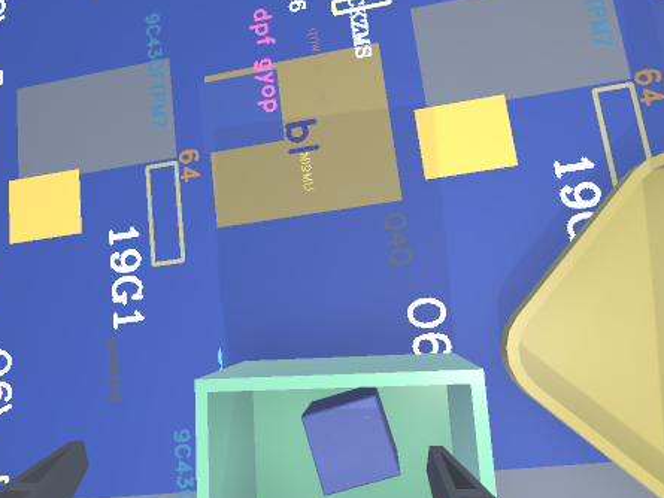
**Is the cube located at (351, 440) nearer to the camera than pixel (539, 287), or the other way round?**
It's the cube located at (351, 440).

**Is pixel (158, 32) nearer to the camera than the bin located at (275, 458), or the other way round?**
It's the bin located at (275, 458).

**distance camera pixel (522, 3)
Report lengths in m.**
About 0.294 m.

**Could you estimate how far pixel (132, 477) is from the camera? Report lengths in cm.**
About 27.6 cm from the camera.

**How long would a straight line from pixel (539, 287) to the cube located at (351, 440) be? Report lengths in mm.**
Just about 138 mm.

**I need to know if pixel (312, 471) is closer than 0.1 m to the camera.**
no

